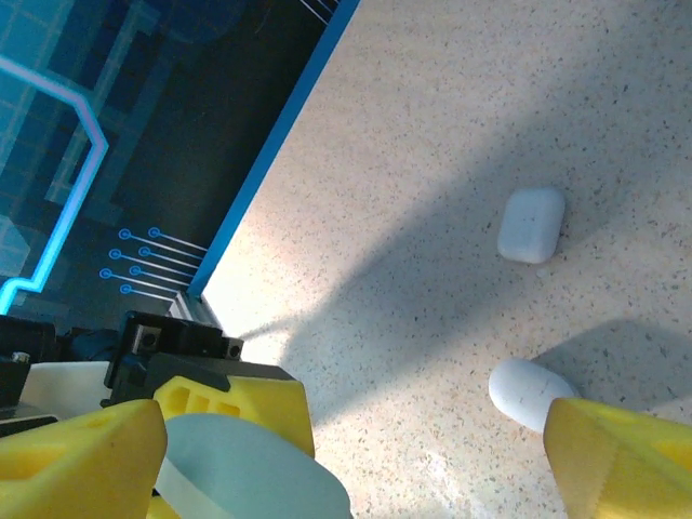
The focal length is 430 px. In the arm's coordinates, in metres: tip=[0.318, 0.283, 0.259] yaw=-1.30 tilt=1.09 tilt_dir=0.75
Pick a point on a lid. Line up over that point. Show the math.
Lid: at (255, 476)
Where the gripper would land: (618, 447)
Gap right in the image ≈ -0.027 m
Gap up in the image ≈ -0.011 m
Image right, in the arm's axes = (cos(yaw), sin(yaw)) = (cos(-1.30), sin(-1.30)) = (0.267, -0.964)
Image up, in the arm's axes = (-sin(yaw), cos(yaw)) = (0.964, 0.267)
Move = gap right · image right + gap up · image up = -0.027 · (0.267, -0.964) + (-0.011) · (0.964, 0.267) = (-0.018, 0.023) m
Target = tip + move = (0.318, 0.283) + (-0.018, 0.023) = (0.300, 0.306) m
Distance to move = √((-0.018)² + 0.023²) = 0.029 m
Lined up before the move (within 0.02 m)? 0.029 ≥ 0.02, so no
